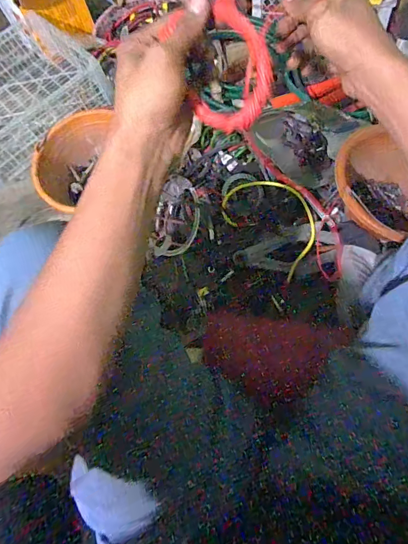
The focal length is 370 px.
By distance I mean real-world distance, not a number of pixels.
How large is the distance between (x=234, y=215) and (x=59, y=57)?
0.715m

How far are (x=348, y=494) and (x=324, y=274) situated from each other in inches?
16.87

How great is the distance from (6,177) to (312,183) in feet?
2.569

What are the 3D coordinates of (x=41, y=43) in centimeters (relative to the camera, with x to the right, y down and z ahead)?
(-47.3, -67.0, 103.2)

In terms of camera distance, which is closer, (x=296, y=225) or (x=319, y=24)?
(x=319, y=24)

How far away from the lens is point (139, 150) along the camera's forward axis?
0.274m

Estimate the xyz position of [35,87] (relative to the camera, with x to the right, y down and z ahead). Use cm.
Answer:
(-49.6, -55.0, 107.2)

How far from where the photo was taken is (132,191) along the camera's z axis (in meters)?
0.286

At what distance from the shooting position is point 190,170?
92.0 cm

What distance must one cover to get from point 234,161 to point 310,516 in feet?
2.304

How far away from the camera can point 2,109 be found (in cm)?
106.2

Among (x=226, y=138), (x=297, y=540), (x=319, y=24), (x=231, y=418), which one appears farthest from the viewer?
(x=226, y=138)

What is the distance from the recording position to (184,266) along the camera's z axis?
2.819 ft

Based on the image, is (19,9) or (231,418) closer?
(231,418)

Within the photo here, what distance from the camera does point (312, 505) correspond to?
0.433 meters

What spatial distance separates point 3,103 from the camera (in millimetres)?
1059

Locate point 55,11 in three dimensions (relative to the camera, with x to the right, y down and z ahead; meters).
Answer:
(-0.423, -0.743, 0.990)

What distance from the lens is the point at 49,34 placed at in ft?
3.249

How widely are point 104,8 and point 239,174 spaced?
0.743 m

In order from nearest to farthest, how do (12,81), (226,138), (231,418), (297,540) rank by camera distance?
(297,540) < (231,418) < (226,138) < (12,81)

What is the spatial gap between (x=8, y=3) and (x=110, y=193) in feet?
3.445

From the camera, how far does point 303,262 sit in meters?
0.791

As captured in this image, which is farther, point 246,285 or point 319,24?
point 246,285
